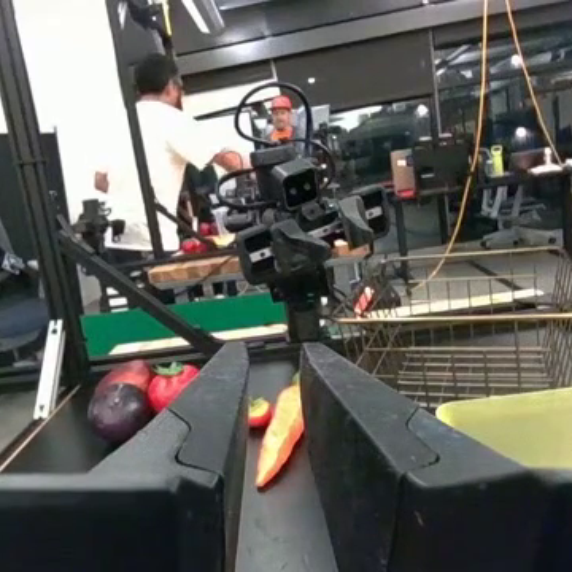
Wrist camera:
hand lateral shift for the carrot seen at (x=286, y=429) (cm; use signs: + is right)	+3.9
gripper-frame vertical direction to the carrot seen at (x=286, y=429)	down
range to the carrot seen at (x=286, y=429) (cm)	51.3
